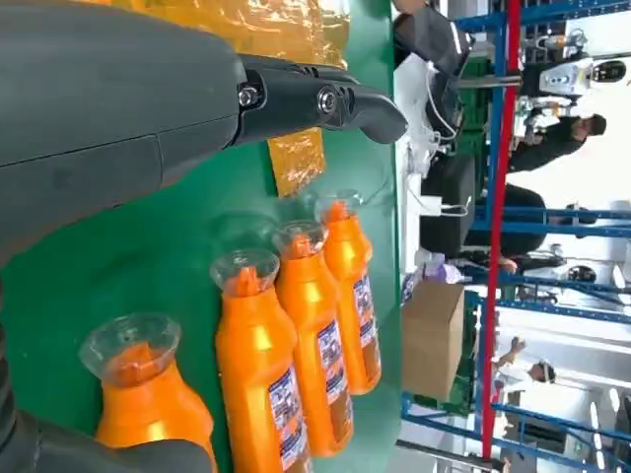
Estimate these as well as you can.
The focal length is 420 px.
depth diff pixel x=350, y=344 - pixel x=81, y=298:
0.316 m
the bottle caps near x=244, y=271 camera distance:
0.404 m
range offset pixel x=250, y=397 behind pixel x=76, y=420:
0.112 m
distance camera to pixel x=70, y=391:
0.289 m
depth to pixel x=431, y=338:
1.037 m
